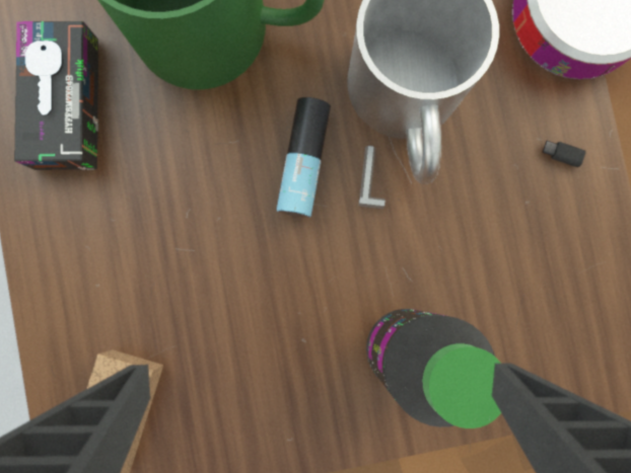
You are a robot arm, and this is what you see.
* **estimated depth of the mug located at column 419, row 56:** 386 millimetres
* **the plug located at column 564, row 153 distance from viewpoint:** 376 millimetres
* **the battery located at column 303, row 157-the bottle located at column 434, row 368 closer to camera:** the bottle
